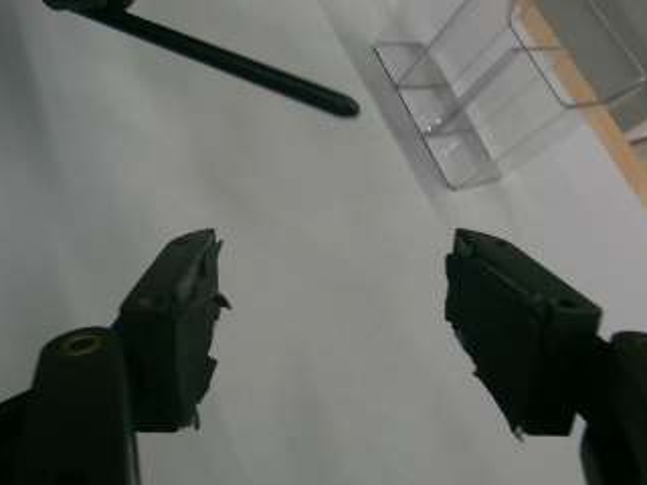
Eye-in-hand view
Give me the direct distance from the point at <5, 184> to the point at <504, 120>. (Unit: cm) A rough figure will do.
They're about 25 cm apart.

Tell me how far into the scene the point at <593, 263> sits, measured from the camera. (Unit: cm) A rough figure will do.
About 34 cm.

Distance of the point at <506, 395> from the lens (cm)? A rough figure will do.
Approximately 8 cm.

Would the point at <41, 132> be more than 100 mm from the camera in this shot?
yes

